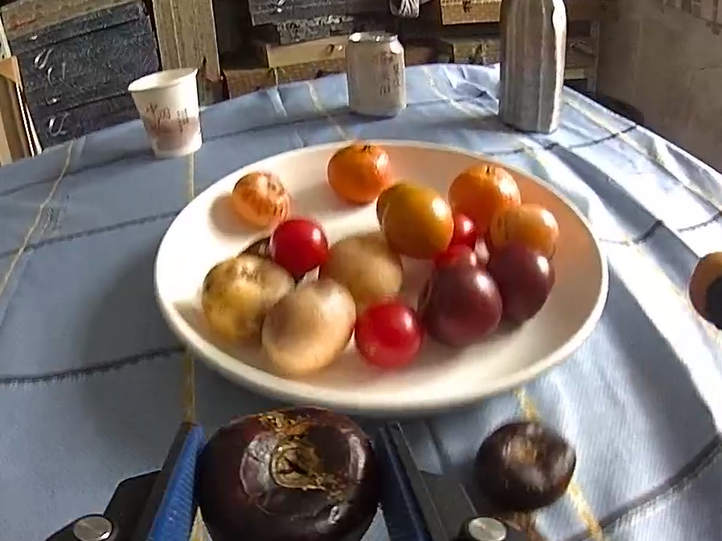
the red tomato at (386,330) width estimate: 3.0 cm.
the dark purple fruit at (288,486)/the red tomato at (386,330) farther from lens: The red tomato.
3D distance between the paper cup at (167,105) and the dark purple fruit at (288,486): 44.1 cm.
distance camera to the paper cup at (167,105): 45.0 cm.
